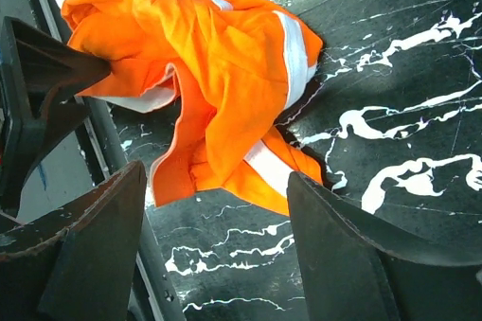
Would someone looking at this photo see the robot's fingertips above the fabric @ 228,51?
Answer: No
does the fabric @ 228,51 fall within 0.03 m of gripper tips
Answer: No
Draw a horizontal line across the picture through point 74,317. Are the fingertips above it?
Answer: Yes
